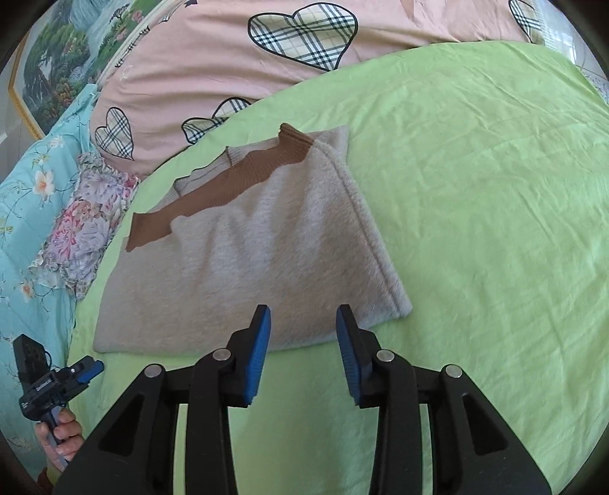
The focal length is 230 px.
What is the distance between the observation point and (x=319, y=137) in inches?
10.58

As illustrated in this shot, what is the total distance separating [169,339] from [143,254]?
18.6 centimetres

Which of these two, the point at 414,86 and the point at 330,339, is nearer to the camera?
the point at 330,339

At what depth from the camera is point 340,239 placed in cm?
16.1

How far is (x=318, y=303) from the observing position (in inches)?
5.94

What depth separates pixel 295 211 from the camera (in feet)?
0.660

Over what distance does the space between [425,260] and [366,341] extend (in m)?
0.075

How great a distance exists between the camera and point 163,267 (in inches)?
11.06

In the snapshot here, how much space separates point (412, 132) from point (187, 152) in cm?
51.8

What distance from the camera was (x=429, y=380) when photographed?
0.219 ft

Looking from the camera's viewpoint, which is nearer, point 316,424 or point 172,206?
point 316,424

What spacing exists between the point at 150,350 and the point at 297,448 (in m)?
0.193

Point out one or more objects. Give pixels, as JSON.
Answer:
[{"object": "brown band", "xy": [213, 190]}, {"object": "turquoise cover", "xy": [27, 213]}]

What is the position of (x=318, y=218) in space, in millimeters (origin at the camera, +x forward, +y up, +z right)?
(182, 26, 13)

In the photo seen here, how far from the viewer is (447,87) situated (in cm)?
21.9

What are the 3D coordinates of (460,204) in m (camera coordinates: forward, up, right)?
(0.139, 0.034, 0.114)

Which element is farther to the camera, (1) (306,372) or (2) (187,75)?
(2) (187,75)

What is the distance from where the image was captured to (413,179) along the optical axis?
0.178 metres
